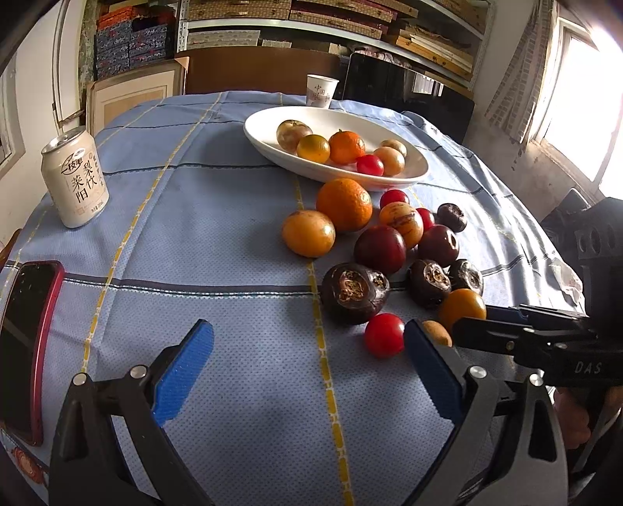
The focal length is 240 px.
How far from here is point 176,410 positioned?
6.5 cm

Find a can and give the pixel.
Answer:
[75,179]

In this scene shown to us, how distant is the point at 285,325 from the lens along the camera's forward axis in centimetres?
14.3

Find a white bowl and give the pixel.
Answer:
(413, 173)

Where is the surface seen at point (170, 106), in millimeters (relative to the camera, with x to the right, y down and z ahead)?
(-317, -344, 403)

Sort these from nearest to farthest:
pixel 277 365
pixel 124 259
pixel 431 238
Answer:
pixel 277 365
pixel 124 259
pixel 431 238

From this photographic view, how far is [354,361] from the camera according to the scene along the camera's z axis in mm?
133

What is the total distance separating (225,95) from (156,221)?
0.485 metres

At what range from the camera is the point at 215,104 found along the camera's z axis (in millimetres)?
429

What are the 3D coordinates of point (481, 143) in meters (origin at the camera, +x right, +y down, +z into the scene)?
(1.227, -0.802, 1.225)

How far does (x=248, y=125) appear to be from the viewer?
10.20 inches

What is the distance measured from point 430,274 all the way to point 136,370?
0.619 feet

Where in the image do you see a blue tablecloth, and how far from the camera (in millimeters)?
(218, 249), 173 millimeters

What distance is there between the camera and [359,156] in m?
0.253

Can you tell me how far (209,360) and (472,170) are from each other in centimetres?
60.0

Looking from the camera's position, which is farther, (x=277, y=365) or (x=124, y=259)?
(x=124, y=259)

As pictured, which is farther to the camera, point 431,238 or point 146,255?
point 431,238

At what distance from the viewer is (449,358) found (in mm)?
73

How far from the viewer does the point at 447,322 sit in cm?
14.0

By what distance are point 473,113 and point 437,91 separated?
16.51 inches
